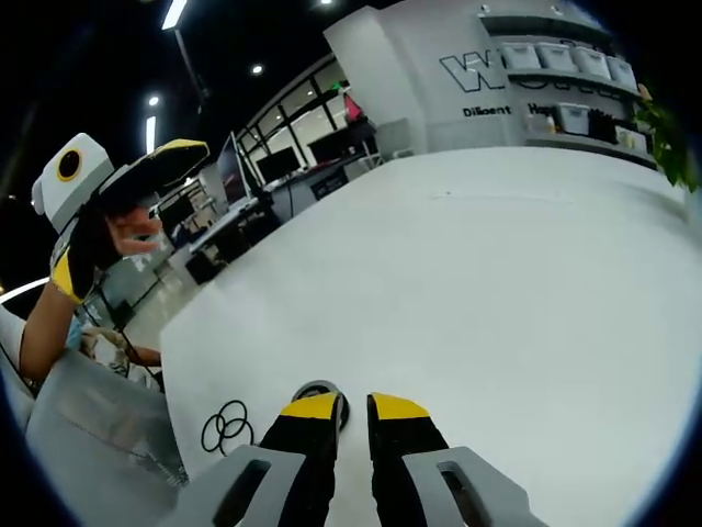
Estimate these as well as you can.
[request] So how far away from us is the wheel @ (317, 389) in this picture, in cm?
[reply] The camera is 15.3 cm from the wheel @ (317, 389).
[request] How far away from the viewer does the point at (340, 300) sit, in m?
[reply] Close to 0.264 m.
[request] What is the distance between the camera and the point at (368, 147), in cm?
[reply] About 222.2 cm.
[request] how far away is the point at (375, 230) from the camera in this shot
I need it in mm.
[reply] It's about 390 mm away.
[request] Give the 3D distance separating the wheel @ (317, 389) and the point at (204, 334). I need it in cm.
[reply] Around 27.9 cm.
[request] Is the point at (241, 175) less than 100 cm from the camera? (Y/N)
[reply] Y
